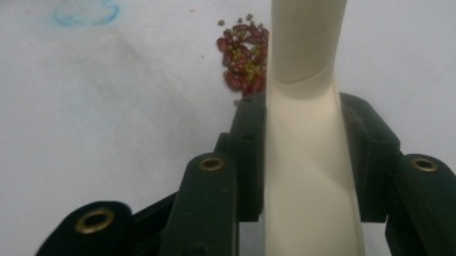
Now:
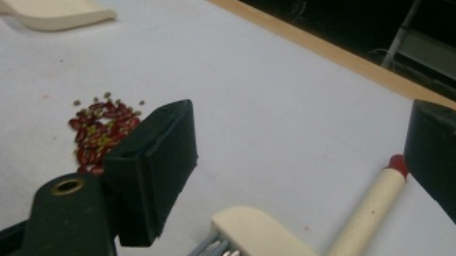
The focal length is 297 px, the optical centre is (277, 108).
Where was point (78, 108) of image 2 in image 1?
[222, 27]
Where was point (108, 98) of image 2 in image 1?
[250, 21]
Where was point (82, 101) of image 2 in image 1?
[225, 21]
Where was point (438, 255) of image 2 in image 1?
out of view
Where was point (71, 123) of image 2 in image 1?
[218, 42]
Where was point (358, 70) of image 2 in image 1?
out of view
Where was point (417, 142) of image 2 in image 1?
on the gripper
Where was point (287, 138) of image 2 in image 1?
[450, 101]
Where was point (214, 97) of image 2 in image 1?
[362, 36]
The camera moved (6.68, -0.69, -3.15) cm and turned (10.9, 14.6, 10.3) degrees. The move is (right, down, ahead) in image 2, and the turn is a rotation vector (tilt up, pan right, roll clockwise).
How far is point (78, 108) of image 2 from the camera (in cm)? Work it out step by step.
Same point in image 1: (222, 27)
Lens distortion: small
With the camera's turn undone = (222, 27) rotated by (-10.9, -14.6, -10.3) degrees = (132, 100)
Parallax in x = 132 - 78 = 54 px
Pixels from centre = 132 - 277 = -145 px
Depth = (focal length * move right - pixels from centre * move ahead) / parallax = (297 * 6.68 - (-145) * (-3.15)) / 54 = (1983.96 - 456.75) / 54 = 1527.21 / 54 = 28.3 cm
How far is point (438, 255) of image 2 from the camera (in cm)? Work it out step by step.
Same point in image 1: out of view, so can't triangulate
Depth ~ 23.2 cm
